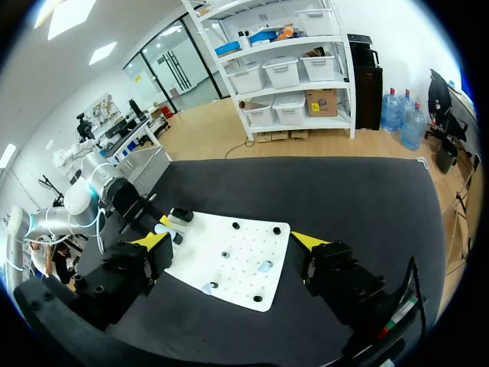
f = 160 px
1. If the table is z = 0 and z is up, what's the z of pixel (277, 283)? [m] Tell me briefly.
Pixel (277, 283) is 0.000 meters above the table.
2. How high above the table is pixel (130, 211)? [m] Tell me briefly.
Relative to the table, the height of pixel (130, 211) is 0.100 meters.
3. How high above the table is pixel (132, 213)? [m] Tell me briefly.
Measured up from the table, pixel (132, 213) is at 0.094 meters.
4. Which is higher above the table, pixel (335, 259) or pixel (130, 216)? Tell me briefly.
The one that's higher is pixel (335, 259).
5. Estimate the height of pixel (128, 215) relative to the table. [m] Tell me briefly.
Relative to the table, the height of pixel (128, 215) is 0.099 meters.
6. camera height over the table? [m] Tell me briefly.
The lens's height over the table is 0.271 meters.
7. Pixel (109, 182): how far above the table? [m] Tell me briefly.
Measured up from the table, pixel (109, 182) is at 0.178 meters.
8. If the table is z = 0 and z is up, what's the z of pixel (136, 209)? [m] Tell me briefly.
Pixel (136, 209) is 0.091 meters above the table.
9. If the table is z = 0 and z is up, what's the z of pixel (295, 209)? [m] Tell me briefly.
Relative to the table, the height of pixel (295, 209) is 0.000 meters.
